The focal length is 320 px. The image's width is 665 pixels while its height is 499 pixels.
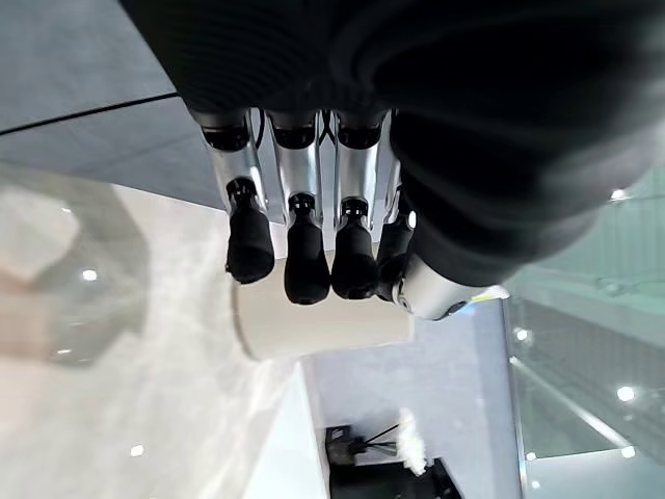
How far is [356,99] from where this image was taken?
6.2cm

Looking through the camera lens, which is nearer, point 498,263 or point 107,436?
point 498,263

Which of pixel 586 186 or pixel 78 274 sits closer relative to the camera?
pixel 586 186

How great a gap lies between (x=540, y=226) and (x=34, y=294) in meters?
0.129

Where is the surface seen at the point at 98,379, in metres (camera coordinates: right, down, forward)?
(-0.081, 0.037, 0.110)

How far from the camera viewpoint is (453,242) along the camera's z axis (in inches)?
2.96

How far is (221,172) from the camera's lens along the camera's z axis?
128 mm

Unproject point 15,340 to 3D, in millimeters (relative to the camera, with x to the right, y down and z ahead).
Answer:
(-84, 19, 84)

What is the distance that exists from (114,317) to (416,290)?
0.110 metres

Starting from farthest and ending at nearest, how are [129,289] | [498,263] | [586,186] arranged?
[129,289]
[498,263]
[586,186]

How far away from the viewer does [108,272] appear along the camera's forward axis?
123 millimetres

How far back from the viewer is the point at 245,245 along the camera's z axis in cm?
11.9

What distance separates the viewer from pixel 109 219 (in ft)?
0.428

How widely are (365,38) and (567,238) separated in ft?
0.168

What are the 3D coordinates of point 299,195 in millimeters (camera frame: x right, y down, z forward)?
(-17, -33, 146)

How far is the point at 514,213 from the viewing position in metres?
0.059

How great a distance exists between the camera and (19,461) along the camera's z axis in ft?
0.265

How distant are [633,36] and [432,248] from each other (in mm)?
54

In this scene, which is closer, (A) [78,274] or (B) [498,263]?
(B) [498,263]

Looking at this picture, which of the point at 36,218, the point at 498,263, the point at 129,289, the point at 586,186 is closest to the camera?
the point at 586,186

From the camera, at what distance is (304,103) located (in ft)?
0.224

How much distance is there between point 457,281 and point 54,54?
0.647 meters

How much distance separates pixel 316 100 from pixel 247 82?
1.4 cm
